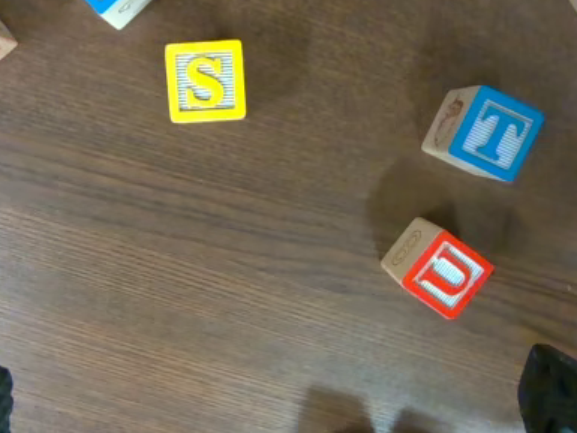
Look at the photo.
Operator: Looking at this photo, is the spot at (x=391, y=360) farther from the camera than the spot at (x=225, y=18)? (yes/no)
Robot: yes
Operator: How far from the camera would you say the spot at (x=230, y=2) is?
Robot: 21.2 cm
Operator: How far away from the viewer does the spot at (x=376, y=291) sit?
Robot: 24.4 cm
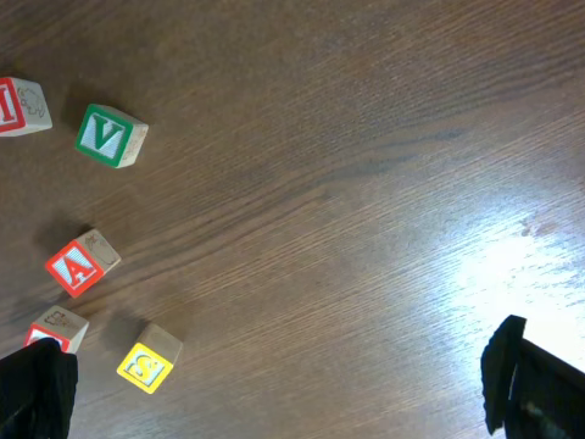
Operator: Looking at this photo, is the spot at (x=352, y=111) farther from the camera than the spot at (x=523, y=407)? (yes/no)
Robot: yes
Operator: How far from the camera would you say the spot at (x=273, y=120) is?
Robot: 26.3 cm
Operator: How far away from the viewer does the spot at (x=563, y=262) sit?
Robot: 29.6 cm
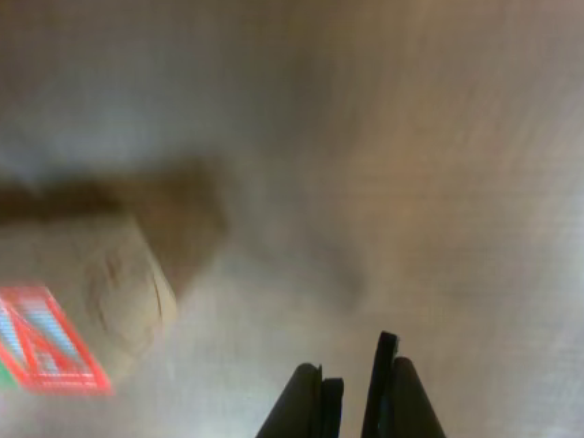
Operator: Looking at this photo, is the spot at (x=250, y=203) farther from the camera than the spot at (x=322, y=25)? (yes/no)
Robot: yes
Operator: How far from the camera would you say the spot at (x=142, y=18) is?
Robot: 8.9 cm
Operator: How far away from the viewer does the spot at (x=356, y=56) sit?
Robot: 8.0 cm
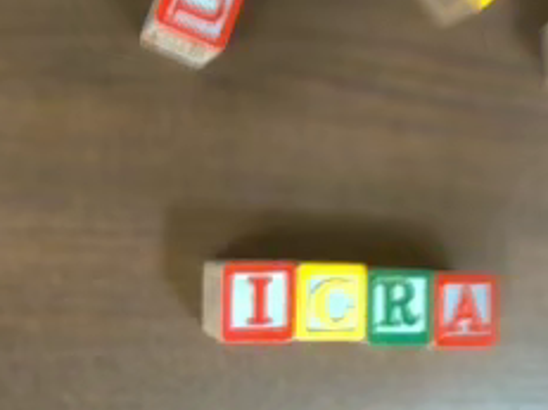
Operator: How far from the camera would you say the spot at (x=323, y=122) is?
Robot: 34.6 cm
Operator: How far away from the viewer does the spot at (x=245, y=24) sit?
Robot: 33.5 cm
